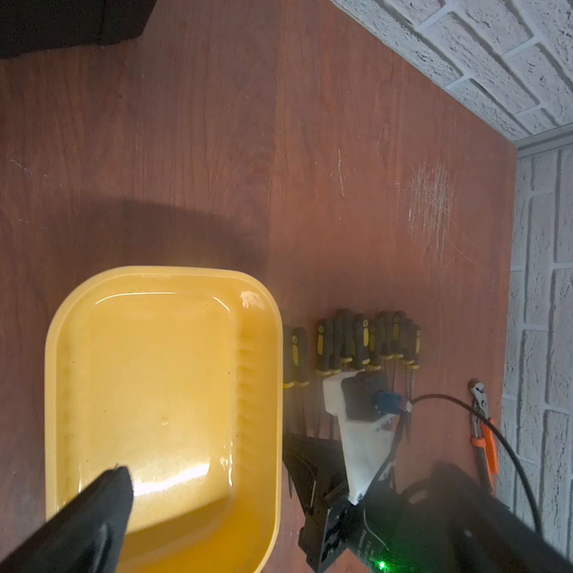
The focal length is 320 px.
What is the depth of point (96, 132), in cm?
25.2
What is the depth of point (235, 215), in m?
0.318
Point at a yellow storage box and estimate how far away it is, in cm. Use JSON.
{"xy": [153, 371], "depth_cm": 27.7}
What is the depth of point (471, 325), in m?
0.586
